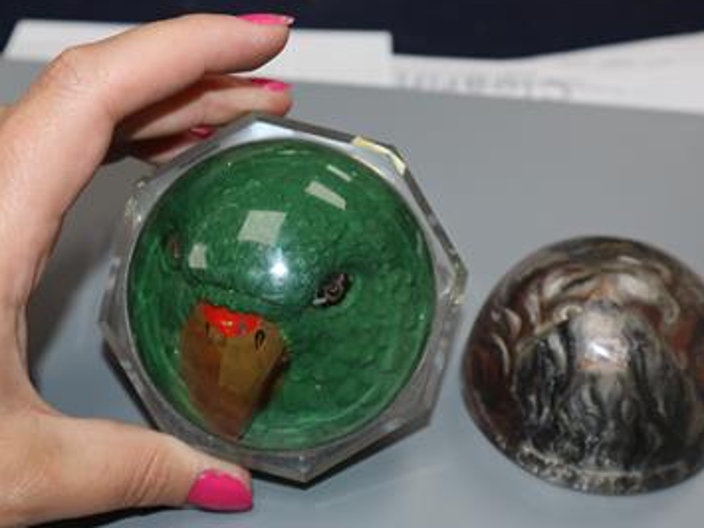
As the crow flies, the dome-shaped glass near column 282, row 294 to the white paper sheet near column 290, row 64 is 232 millimeters.
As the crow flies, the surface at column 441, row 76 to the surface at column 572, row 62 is 55 millimeters.
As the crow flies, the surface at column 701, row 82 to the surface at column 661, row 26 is 49 millimeters.
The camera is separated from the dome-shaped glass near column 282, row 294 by 512 millimeters.
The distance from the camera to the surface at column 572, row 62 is 754 millimeters.
